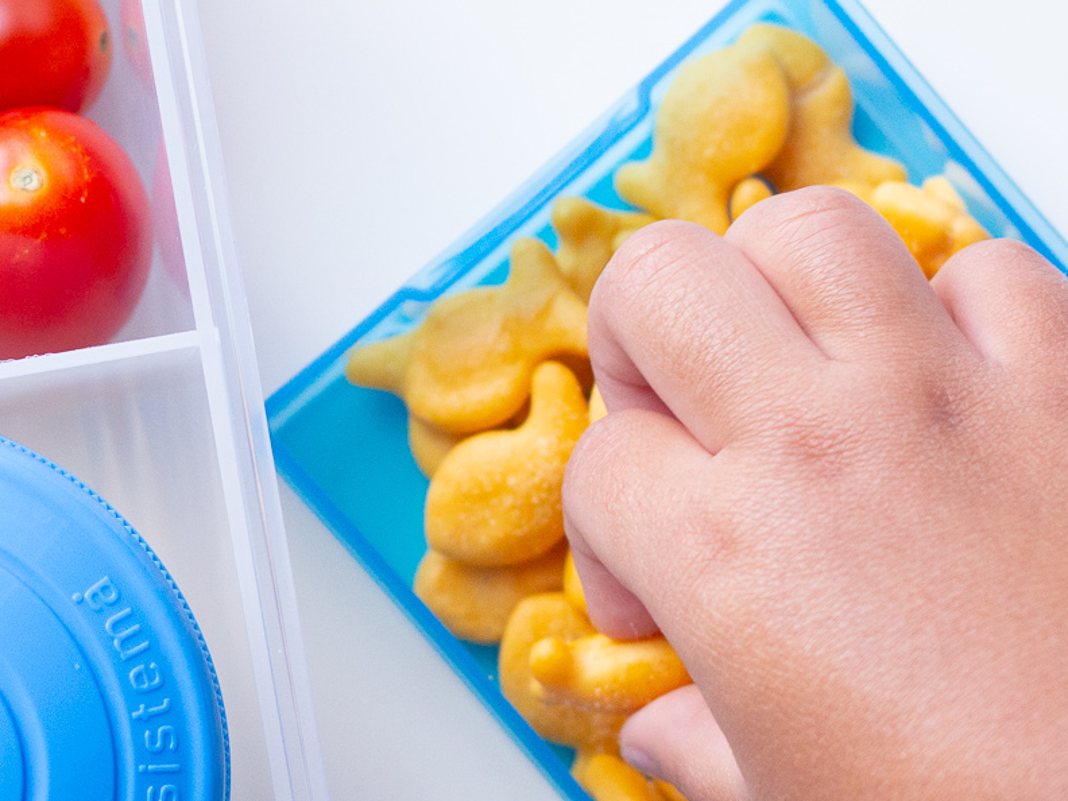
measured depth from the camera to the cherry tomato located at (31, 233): 226 millimetres
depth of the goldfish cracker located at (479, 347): 239 millimetres
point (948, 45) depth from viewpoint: 260 millimetres
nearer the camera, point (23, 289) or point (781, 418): point (781, 418)
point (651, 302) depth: 204 millimetres
